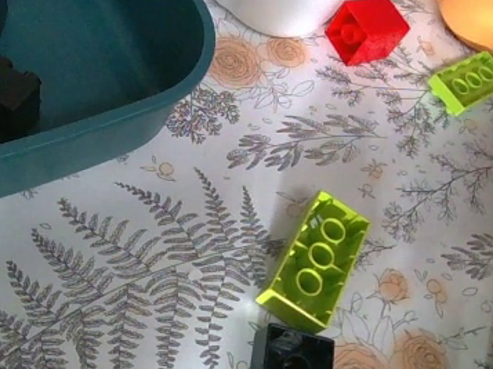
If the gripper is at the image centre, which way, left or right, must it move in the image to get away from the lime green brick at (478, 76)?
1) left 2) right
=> 1)
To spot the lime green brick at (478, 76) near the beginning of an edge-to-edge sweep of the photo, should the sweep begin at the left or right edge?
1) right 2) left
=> 1)
